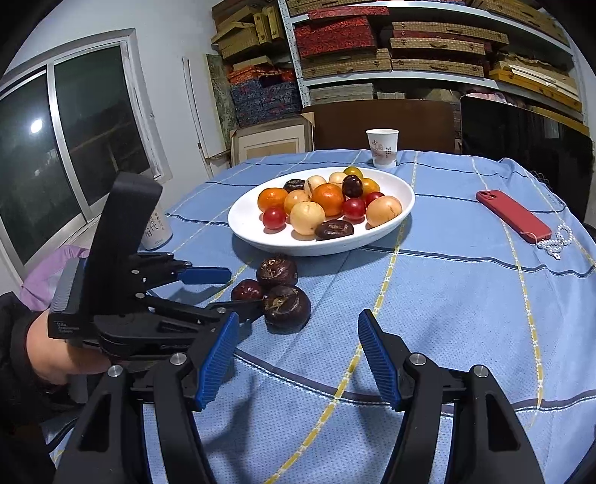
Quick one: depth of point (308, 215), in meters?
0.260 meters.

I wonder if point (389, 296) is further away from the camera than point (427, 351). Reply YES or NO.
YES.

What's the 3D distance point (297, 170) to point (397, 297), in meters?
0.442 meters.

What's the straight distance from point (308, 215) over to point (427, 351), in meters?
0.184 meters.

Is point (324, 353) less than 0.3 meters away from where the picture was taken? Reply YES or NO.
YES.

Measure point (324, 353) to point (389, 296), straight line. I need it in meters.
0.077 meters.

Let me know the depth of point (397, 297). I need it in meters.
0.188 meters.

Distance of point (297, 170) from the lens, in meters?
0.558 meters.

